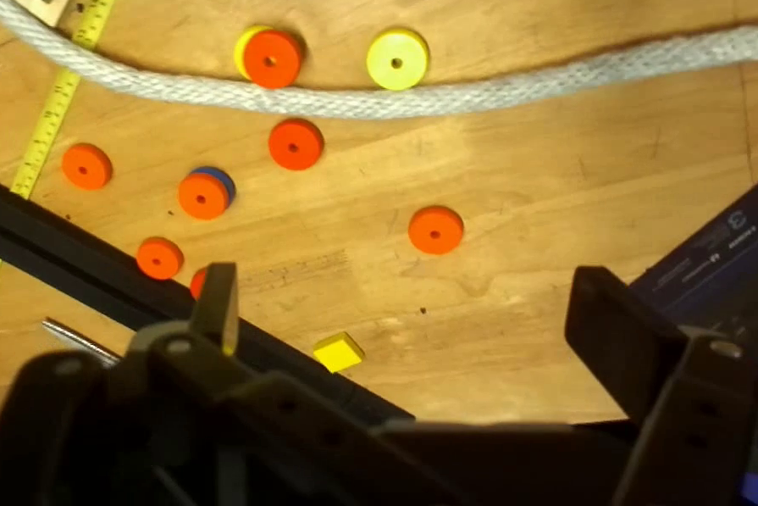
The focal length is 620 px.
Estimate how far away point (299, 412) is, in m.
0.09
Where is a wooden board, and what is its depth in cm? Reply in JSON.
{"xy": [581, 178], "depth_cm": 40.4}
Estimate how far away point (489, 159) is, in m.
0.41
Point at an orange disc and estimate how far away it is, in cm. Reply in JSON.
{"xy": [273, 49], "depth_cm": 37.9}
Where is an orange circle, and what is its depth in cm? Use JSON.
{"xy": [434, 229], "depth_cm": 43.7}
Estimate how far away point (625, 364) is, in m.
0.14
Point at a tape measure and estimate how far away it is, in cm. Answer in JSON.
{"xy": [96, 13], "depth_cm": 41.0}
